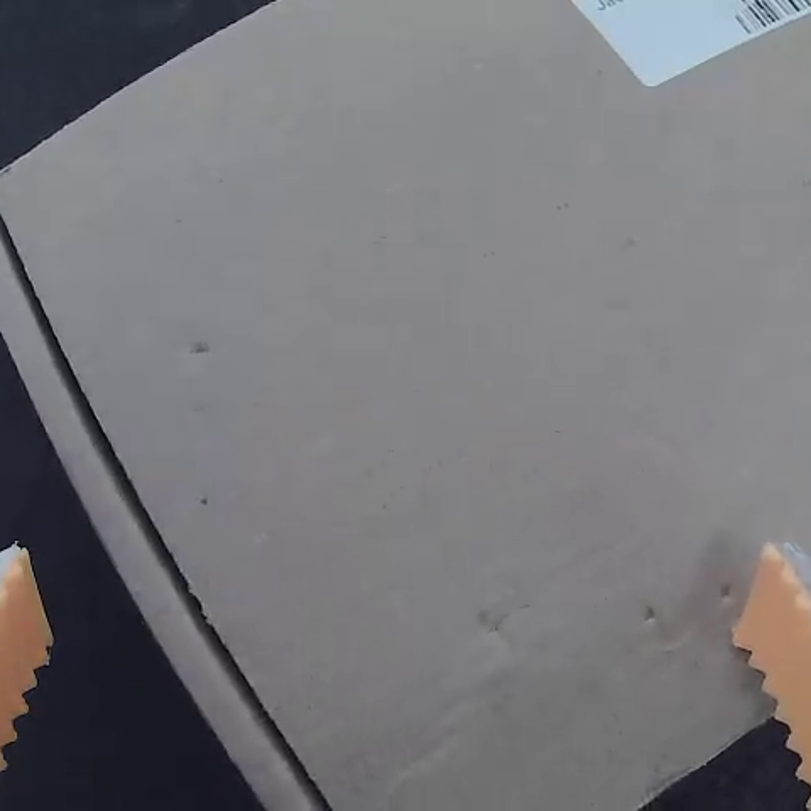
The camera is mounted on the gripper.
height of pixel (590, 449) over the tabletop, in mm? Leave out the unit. 75
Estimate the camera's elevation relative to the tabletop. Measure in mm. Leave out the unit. 205
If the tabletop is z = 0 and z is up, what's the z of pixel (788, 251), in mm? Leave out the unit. 73
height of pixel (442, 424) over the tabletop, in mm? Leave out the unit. 76
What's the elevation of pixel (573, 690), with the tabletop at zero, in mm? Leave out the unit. 74
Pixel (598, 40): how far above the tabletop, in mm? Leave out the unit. 75
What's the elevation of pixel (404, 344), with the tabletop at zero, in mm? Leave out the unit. 77
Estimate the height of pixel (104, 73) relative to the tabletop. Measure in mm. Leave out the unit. 0
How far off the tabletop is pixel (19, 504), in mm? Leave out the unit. 0
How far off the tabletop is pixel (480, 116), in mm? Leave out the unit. 76
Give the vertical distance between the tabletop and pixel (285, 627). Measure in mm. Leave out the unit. 78
